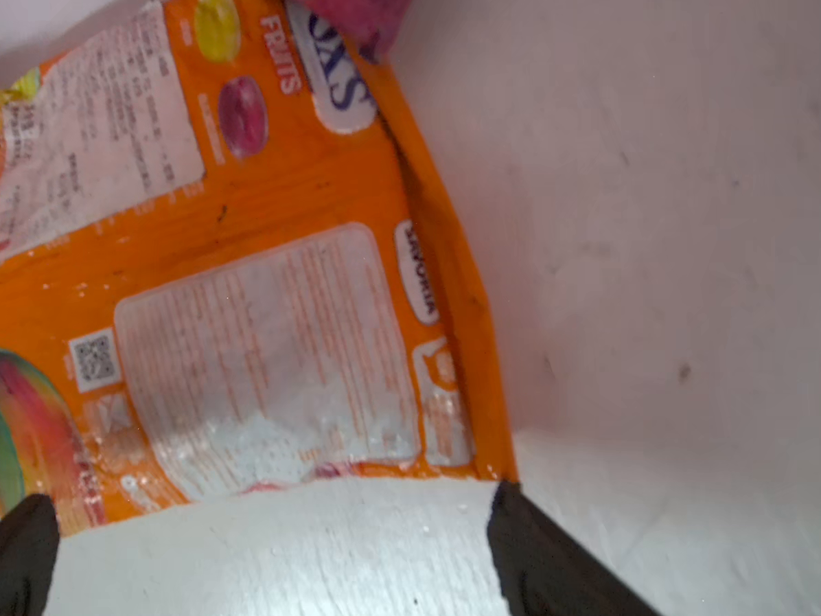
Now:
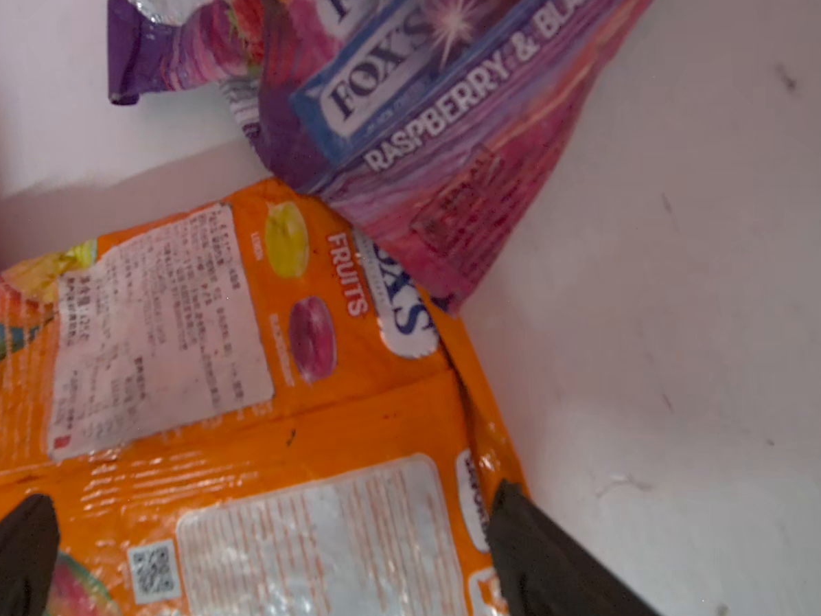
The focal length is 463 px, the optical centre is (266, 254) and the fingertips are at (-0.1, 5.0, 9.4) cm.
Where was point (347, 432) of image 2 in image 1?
[280, 206]
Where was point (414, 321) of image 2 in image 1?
[351, 95]
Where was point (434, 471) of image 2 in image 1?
[372, 240]
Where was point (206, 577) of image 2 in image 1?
[145, 361]
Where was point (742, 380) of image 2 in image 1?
[705, 119]
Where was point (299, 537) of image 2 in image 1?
[235, 315]
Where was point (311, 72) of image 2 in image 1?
out of view
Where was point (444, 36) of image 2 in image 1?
out of view
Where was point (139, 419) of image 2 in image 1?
[73, 210]
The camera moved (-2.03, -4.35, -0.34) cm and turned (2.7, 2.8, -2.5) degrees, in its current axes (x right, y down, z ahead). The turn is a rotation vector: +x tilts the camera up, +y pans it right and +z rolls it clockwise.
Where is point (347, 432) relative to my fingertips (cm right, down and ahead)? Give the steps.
In image 1: (280, 206)
Lens distortion: small
Corrected for the turn = (280, 206) rotated by (-2.7, -2.8, 2.5) degrees = (259, 228)
Disparity in y = 228 − 432 = -204 px
Pixels from centre = 228 − 254 = -26 px
Depth = (focal length × move down − pixels from centre × move ahead) / disparity = (463 × (-4.35) − (-26) × (-0.34)) / (-204) = (-2014.05 − 8.84) / (-204) = -2022.89 / (-204) = 9.9 cm
Right of the camera ≈ 1.8 cm
Down from the camera ≈ 3.6 cm
Offset = (right, down, depth) − fingertips = (1.8, 3.6, 9.9) − (-0.1, 5.0, 9.4) = (1.9, -1.4, 0.5) cm
Between the fingers? maybe
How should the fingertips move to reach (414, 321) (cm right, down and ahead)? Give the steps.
In image 1: (351, 95)
Lens distortion: small
Corrected for the turn = (351, 95) rotated by (-2.7, -2.8, 2.5) degrees = (333, 123)
Disparity in y = 123 − 321 = -198 px
Pixels from centre = 123 − 254 = -131 px
Depth = (focal length × move down − pixels from centre × move ahead) / disparity = (463 × (-4.35) − (-131) × (-0.34)) / (-198) = (-2014.05 − 44.54) / (-198) = -2058.59 / (-198) = 10.4 cm
Right of the camera = (x − centre x) × depth / focal length = (414 − 266) × 10.4 / 463 = 3.3 cm
Down from the camera = (y − centre y) × depth / focal length = (321 − 254) × 10.4 / 463 = 1.5 cm
Offset = (right, down, depth) − fingertips = (3.3, 1.5, 10.4) − (-0.1, 5.0, 9.4) = (3.4, -3.5, 1.0) cm
Between the fingers? no
